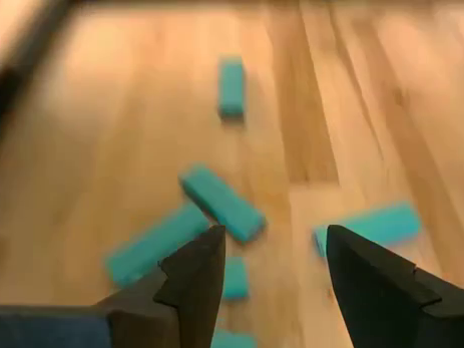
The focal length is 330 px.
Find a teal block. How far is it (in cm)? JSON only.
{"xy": [131, 262], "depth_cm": 22.0}
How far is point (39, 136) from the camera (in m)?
0.302
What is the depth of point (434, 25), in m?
0.398
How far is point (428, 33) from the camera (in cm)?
38.9
